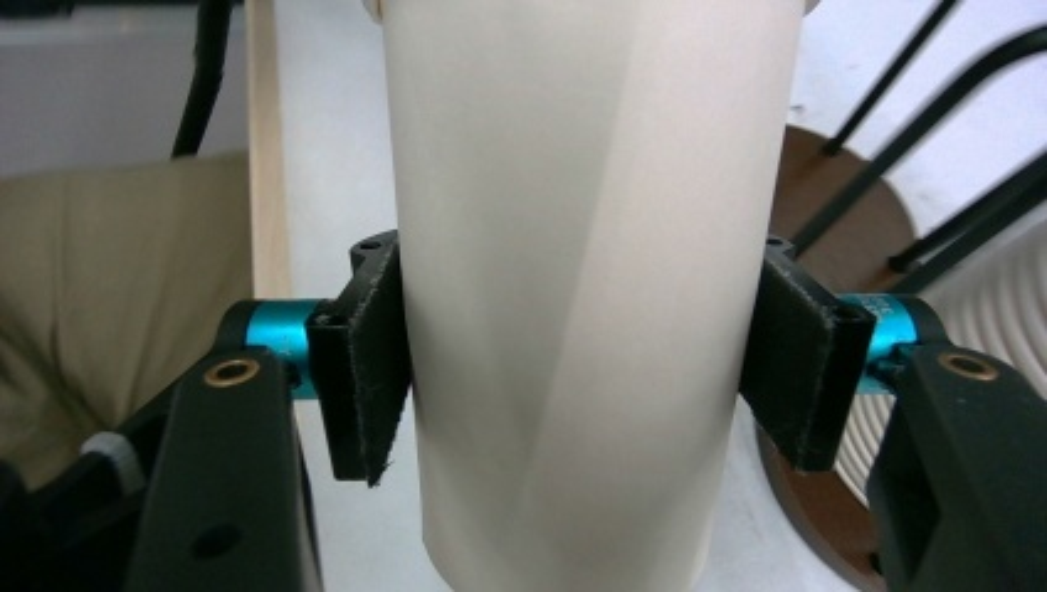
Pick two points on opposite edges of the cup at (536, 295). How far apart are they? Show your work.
Physical span ≈ 5.3 cm
Opposite edges: (406, 295), (754, 295)
Apparent span = 754 - 406 = 348 px
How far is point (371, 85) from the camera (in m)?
0.264
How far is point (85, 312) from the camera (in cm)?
30.2
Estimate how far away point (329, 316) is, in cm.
7.5
